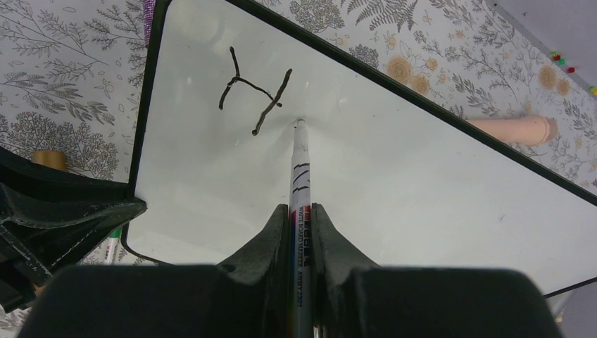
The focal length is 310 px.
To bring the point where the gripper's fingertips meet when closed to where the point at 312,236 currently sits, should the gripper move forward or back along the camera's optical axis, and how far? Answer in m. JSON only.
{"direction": "back", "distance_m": 0.051}

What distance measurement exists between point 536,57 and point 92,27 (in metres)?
0.650

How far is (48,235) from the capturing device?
0.657 feet

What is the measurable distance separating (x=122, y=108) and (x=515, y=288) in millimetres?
391

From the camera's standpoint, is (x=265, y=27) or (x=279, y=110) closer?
(x=265, y=27)

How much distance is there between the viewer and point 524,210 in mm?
230

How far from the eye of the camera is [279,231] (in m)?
0.100

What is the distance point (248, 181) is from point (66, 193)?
12.6 cm

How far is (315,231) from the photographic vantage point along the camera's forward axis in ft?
0.331

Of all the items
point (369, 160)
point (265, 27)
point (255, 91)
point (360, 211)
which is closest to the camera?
point (265, 27)

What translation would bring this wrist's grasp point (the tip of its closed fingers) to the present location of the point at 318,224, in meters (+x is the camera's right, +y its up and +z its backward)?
(0.007, 0.000, 0.043)

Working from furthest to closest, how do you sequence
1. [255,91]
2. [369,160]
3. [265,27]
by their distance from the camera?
[369,160] > [255,91] > [265,27]

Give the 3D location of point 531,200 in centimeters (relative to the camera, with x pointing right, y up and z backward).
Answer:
(16.9, -2.0, -22.2)

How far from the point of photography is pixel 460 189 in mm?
220

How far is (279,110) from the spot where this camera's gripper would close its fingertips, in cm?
6.9

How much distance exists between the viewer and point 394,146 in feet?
0.652

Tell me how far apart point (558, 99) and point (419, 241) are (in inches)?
18.47

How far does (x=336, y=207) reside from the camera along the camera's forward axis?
0.810 ft

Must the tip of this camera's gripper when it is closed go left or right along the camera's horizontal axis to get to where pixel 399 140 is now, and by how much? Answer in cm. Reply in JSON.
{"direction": "right", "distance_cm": 6.4}

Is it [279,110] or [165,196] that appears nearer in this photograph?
[279,110]

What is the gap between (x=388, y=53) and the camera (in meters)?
0.430

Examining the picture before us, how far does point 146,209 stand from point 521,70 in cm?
59.0

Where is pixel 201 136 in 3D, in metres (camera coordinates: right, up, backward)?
(-0.068, 0.025, -0.207)

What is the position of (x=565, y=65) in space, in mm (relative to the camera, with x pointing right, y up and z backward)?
(472, 190, -538)

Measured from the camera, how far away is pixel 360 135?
0.196 metres

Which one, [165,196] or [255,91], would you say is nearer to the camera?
[255,91]
